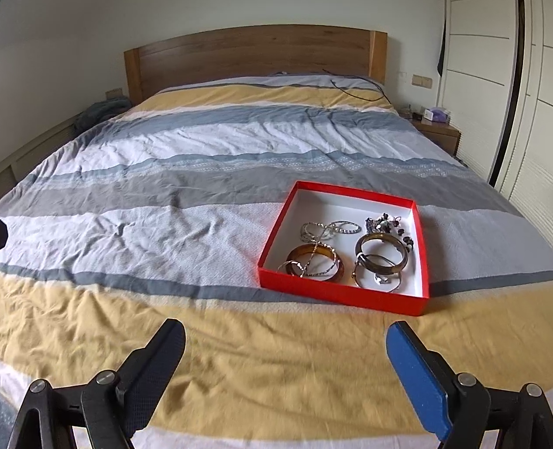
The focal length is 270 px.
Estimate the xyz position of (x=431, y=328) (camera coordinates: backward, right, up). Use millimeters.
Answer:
(-256, 178, -117)

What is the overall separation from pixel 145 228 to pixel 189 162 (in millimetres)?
266

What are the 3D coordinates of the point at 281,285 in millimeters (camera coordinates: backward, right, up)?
(-310, 5, -71)

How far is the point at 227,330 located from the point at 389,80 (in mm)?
1980

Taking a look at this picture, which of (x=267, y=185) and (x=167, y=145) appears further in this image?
(x=167, y=145)

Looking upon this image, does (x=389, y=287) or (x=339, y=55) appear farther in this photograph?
(x=339, y=55)

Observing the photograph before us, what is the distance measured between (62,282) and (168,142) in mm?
609

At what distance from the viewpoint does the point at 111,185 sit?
59.4cm

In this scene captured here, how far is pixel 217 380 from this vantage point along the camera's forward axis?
0.226 meters

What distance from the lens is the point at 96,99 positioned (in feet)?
5.530

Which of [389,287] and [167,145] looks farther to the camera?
[167,145]

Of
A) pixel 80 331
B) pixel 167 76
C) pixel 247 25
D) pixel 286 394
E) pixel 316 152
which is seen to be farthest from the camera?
pixel 167 76

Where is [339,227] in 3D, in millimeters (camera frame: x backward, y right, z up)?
(-408, 97, -5)

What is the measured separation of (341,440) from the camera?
0.168 m

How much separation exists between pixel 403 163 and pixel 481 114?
1.167m

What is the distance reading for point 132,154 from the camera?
0.766m

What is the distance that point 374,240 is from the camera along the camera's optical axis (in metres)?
0.387

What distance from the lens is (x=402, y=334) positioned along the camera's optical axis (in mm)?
93

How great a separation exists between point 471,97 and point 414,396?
1.881 m

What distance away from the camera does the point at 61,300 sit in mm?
294

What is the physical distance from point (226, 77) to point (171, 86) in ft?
1.336

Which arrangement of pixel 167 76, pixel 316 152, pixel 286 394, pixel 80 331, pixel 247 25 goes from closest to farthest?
pixel 286 394, pixel 80 331, pixel 316 152, pixel 247 25, pixel 167 76

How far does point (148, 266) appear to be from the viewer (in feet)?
1.162
